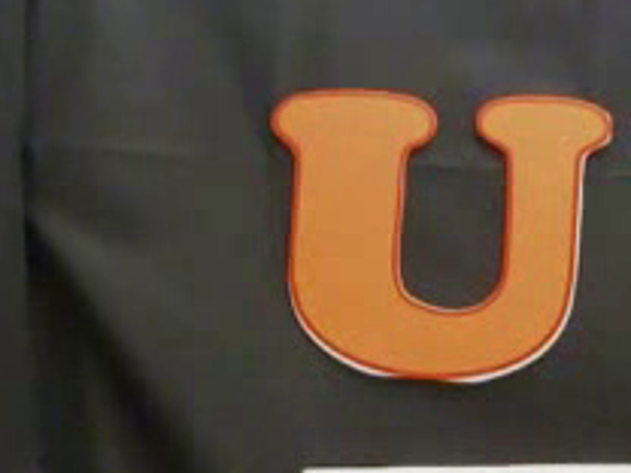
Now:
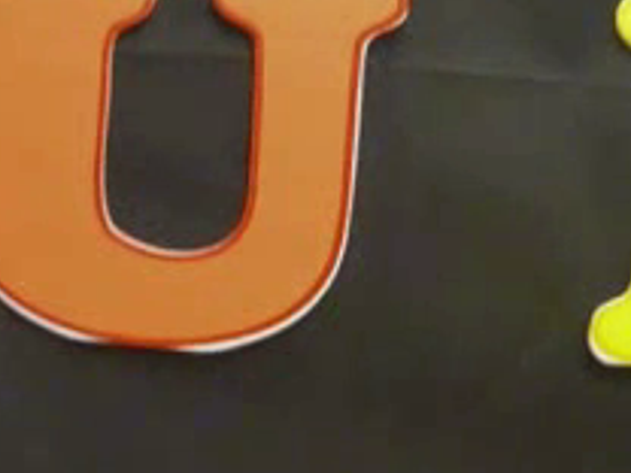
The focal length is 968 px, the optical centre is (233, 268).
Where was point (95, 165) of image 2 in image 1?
[393, 247]
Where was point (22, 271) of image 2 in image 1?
[336, 325]
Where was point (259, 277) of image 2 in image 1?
[509, 328]
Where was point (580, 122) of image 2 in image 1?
out of view
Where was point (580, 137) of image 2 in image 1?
out of view
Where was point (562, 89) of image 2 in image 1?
out of view
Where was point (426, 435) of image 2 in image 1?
out of view
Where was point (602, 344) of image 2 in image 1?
out of view
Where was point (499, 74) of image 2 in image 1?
out of view
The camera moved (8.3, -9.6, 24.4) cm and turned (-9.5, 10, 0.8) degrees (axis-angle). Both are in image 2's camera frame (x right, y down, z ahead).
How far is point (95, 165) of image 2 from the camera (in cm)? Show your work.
Match in image 1: (393, 247)
Lens distortion: too large to triangulate
Depth ≈ 64.4 cm
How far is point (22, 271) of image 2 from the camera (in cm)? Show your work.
Match in image 1: (336, 325)
Lens distortion: too large to triangulate
Depth ≈ 65.7 cm
